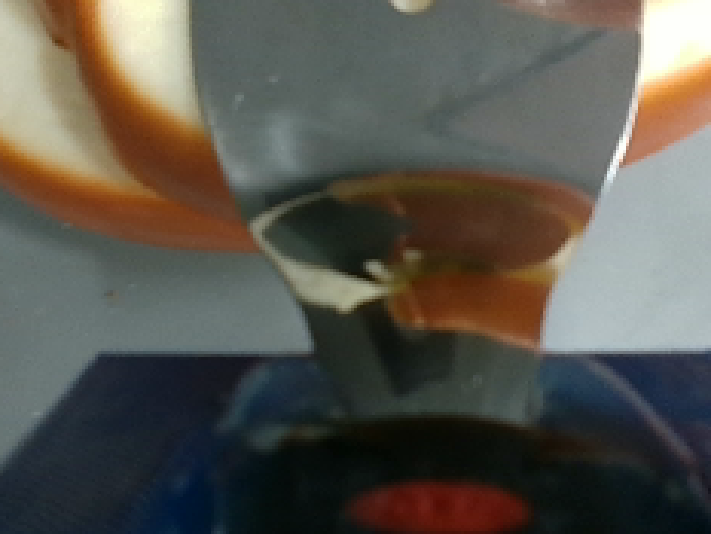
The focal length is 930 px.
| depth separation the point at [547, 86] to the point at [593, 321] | 5.8 centimetres |
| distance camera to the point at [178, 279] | 14.3 centimetres |
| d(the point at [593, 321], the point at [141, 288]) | 7.1 centimetres |
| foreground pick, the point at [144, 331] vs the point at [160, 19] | The point at [160, 19] |
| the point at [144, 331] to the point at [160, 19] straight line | 6.1 centimetres |
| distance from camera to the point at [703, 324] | 15.2 centimetres |
